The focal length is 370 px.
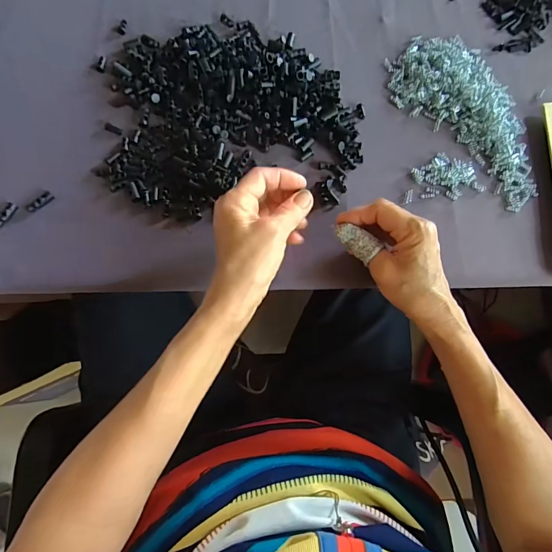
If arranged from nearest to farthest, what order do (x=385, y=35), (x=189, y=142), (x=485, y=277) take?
(x=485, y=277), (x=189, y=142), (x=385, y=35)

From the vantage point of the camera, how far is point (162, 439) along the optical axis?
0.912ft

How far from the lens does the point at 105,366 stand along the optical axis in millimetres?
437

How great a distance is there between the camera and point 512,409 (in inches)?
11.12

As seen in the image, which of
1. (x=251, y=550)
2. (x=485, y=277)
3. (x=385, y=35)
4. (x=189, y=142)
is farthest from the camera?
(x=385, y=35)

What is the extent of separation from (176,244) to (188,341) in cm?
13.8

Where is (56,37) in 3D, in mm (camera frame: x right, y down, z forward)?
(-238, -263, 435)

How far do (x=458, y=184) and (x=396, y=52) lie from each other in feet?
0.591

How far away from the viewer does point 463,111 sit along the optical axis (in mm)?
388

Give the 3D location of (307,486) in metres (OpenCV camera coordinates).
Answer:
(0.028, 0.169, 0.292)

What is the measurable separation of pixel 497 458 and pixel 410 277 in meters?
0.168

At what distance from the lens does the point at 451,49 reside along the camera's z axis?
405mm

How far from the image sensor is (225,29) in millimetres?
431

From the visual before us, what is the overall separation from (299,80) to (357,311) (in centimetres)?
25.9

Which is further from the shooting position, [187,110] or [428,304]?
[187,110]

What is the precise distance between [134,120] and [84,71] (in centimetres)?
8.7

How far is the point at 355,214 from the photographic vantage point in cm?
30.7

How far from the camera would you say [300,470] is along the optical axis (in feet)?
0.994

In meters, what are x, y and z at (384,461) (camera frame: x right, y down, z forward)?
(0.109, 0.184, 0.353)

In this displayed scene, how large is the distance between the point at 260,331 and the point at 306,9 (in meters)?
0.657

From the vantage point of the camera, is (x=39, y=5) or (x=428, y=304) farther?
(x=39, y=5)

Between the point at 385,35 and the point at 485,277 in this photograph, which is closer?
the point at 485,277

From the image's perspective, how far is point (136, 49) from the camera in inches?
16.40
